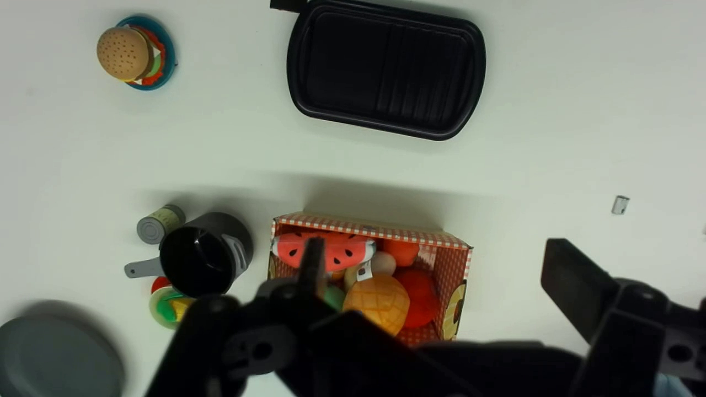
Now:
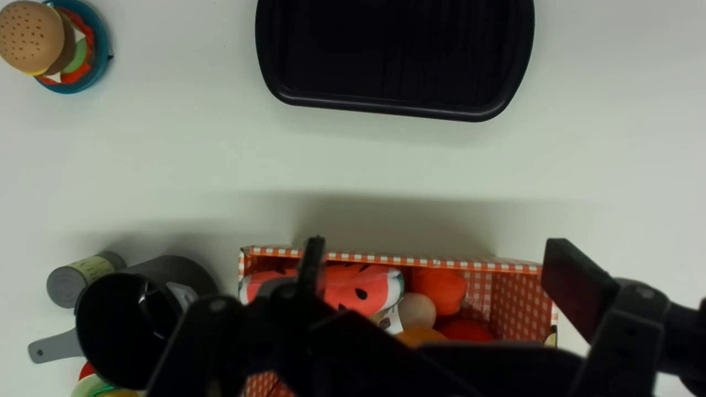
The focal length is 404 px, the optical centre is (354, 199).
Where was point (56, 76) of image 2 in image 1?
[139, 80]
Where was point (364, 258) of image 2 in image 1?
[352, 230]
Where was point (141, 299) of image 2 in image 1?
[196, 241]
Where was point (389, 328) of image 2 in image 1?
[364, 275]
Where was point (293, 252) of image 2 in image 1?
[307, 224]
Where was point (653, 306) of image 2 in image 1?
on the gripper
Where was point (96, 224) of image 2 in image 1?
[163, 185]
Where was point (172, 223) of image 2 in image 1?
[218, 189]
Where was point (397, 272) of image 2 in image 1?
[372, 241]
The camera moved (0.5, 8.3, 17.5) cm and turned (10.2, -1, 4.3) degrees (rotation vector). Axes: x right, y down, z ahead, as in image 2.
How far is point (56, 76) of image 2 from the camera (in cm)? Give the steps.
Same point in image 1: (139, 80)
Lens distortion: small
Without the rotation = (139, 80) rotated by (-10.2, 1, -4.3) degrees = (149, 171)
Shift in y = 171 - 76 = 95 px
Pixels from centre = 171 - 199 = -28 px
Depth = (focal length * move down - pixels from centre * move ahead) / shift = (404 * 8.3 - (-28) * 17.5) / 95 = (3353.2 - (-490)) / 95 = 3843.2 / 95 = 40.5 cm
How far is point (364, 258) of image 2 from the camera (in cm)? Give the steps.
Same point in image 1: (352, 230)
Lens distortion: small
Without the rotation = (352, 230) rotated by (-10.2, 1, -4.3) degrees = (364, 304)
Shift in y = 304 - 258 = 46 px
Pixels from centre = 304 - 199 = 105 px
Depth = (focal length * move down - pixels from centre * move ahead) / shift = (404 * 8.3 - 105 * 17.5) / 46 = (3353.2 - 1837.5) / 46 = 1515.7 / 46 = 33.0 cm
